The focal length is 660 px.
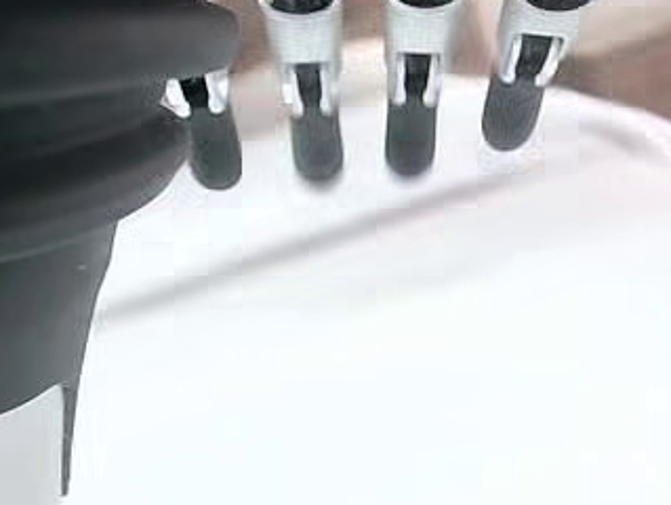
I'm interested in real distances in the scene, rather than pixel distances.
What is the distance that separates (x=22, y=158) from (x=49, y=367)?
0.081ft

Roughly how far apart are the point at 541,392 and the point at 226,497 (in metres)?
0.220

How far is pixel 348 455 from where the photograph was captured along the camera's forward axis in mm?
438

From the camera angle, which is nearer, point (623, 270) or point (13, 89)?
point (13, 89)

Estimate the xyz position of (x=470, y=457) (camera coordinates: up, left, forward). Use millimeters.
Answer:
(-125, -83, 404)

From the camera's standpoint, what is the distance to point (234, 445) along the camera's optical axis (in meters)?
0.485

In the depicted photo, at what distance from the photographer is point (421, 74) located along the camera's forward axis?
6.41 inches

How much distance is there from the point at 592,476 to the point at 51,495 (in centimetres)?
34.9

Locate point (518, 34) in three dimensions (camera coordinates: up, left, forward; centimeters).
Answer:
(4.7, -4.0, 14.5)

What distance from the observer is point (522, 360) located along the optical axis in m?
0.473

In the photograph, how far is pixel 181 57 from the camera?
0.065 meters

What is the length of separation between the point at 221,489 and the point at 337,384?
118 mm

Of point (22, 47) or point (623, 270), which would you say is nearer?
point (22, 47)

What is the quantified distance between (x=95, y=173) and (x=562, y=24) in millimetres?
111

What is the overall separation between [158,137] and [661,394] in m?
0.415

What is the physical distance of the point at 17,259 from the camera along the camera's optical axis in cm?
6.1

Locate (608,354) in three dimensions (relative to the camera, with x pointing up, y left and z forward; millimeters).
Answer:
(-70, -188, 452)

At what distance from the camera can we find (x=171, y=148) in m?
0.070

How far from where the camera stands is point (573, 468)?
374mm

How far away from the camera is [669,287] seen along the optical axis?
19.98 inches
